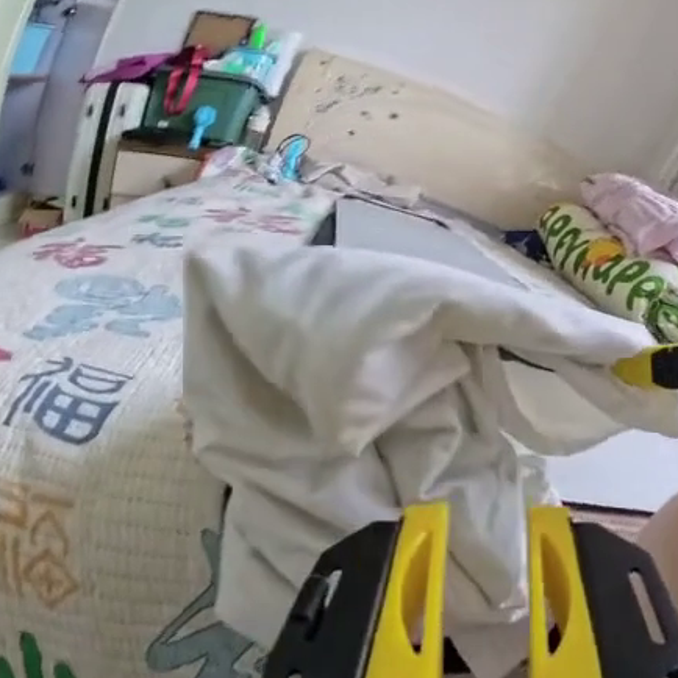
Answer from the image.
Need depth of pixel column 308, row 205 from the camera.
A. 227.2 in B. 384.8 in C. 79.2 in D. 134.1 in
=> C
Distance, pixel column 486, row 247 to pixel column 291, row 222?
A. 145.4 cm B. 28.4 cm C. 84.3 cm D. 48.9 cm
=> A
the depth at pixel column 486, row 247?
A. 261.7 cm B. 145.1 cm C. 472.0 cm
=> A
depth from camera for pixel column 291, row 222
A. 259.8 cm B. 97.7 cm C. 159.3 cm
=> C
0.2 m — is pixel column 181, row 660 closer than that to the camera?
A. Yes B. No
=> B
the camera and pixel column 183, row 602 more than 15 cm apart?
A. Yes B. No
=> A
